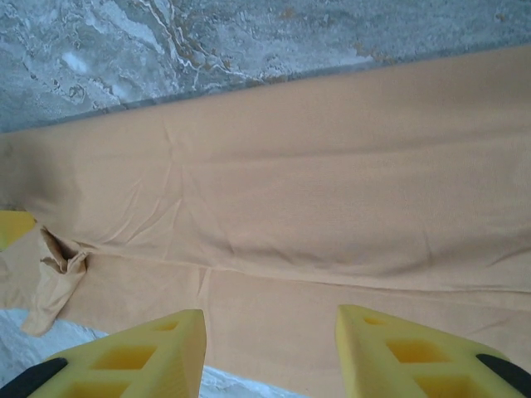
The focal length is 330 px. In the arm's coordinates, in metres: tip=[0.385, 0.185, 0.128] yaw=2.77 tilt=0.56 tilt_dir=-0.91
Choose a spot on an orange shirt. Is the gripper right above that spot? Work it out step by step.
Orange shirt: at (332, 208)
Going straight down, the gripper lands at: (358, 230)
Error right in the image ≈ -0.015 m
Error up in the image ≈ 0.012 m
Image right, in the arm's axes = (cos(yaw), sin(yaw)) = (cos(2.77), sin(2.77)) = (-0.932, 0.363)
Image up, in the arm's axes = (-sin(yaw), cos(yaw)) = (-0.363, -0.932)
Move = error right × image right + error up × image up = -0.015 × (-0.932, 0.363) + 0.012 × (-0.363, -0.932) = (0.010, -0.017) m
New position = tip + move = (0.385, 0.185) + (0.010, -0.017) = (0.395, 0.168) m
Distance to move = √(0.010² + (-0.017)²) = 0.01972 m
Lined up (within 0.02 m)? 0.01972 < 0.02, so yes
